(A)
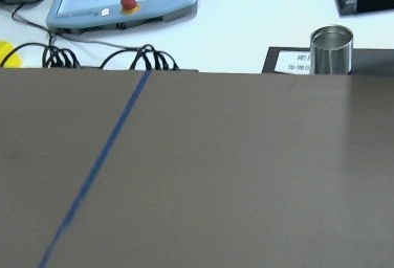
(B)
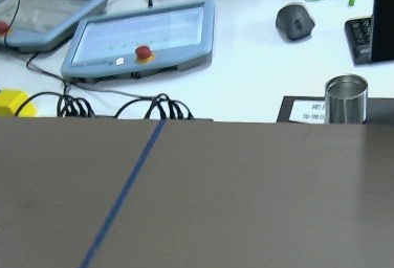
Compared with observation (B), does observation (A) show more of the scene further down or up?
Down
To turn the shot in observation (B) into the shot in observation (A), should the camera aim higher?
No
